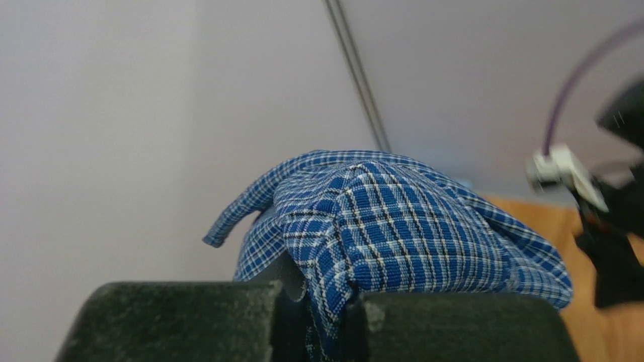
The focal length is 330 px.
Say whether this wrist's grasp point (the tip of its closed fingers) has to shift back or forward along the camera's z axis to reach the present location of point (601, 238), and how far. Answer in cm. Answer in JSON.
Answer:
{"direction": "forward", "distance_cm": 17.6}

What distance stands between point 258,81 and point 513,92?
504mm

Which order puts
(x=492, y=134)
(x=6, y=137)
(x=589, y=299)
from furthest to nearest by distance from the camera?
(x=492, y=134) > (x=589, y=299) > (x=6, y=137)

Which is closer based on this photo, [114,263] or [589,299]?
[114,263]

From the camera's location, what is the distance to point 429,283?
84 millimetres

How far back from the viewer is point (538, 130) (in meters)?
0.668

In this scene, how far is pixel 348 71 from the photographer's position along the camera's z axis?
80.3 centimetres

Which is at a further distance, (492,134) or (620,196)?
(492,134)

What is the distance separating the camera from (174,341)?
0.030 meters

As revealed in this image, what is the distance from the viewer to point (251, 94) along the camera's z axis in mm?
610

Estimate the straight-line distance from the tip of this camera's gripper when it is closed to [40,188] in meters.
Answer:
0.442

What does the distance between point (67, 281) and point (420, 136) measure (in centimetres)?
76.7

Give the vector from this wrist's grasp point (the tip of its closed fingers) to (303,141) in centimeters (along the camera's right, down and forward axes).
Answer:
(-5.1, -11.3, 57.2)

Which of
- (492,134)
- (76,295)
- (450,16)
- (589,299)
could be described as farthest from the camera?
(492,134)

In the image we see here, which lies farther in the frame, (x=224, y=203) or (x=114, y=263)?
(x=224, y=203)

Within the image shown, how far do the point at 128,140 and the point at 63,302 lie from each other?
237mm

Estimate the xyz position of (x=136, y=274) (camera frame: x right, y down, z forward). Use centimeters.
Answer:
(-29.3, 13.9, 49.8)

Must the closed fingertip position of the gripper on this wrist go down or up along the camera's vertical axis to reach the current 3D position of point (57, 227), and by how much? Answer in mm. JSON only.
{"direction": "down", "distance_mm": 37}

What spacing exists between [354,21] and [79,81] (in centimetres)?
56.3

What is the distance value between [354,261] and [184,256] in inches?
21.33

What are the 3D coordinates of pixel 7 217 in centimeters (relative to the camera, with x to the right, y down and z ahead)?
(-38.3, 4.0, 38.8)

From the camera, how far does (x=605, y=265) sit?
318 mm

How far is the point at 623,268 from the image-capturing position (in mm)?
312

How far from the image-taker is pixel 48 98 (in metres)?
0.403

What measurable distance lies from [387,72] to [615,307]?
61.8 centimetres

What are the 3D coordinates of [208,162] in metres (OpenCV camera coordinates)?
(-0.204, -0.037, 0.564)

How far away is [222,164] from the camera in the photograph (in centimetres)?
58.4
